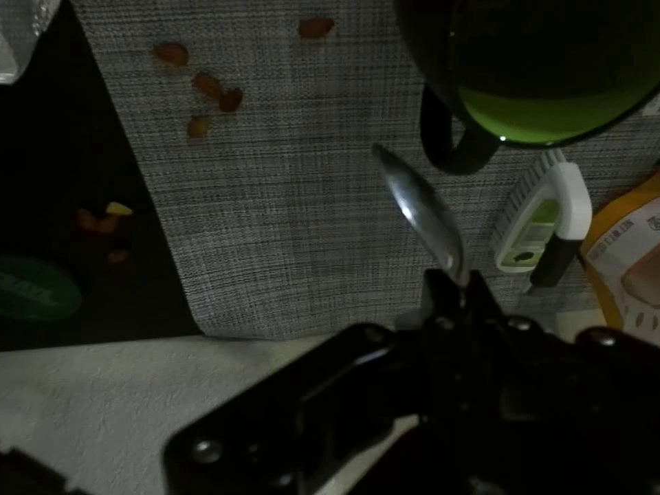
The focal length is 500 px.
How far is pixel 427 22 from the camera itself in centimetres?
17.6

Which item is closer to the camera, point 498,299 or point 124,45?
point 124,45

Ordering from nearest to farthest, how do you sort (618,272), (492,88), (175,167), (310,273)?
(492,88), (175,167), (618,272), (310,273)

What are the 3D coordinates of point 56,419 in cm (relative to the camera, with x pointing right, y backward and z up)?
(-24.5, -46.8, -15.5)

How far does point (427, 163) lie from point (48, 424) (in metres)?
0.403

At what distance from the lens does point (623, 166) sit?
35.2 cm

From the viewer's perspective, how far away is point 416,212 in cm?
16.4

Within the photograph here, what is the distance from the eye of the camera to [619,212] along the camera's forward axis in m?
0.359

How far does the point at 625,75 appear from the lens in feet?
0.589

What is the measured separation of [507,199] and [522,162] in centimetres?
3.7

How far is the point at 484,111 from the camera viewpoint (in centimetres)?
18.5

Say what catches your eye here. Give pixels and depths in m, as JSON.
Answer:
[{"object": "spoon", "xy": [425, 215], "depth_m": 0.162}]

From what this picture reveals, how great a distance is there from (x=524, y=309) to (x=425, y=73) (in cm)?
36.6

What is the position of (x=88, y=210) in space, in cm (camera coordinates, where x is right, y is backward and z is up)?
(-16.8, -36.3, 2.6)

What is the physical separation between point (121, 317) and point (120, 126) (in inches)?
8.55

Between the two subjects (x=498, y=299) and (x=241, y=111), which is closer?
(x=241, y=111)

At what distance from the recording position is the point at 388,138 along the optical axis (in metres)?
0.327

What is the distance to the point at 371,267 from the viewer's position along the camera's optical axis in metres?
0.431
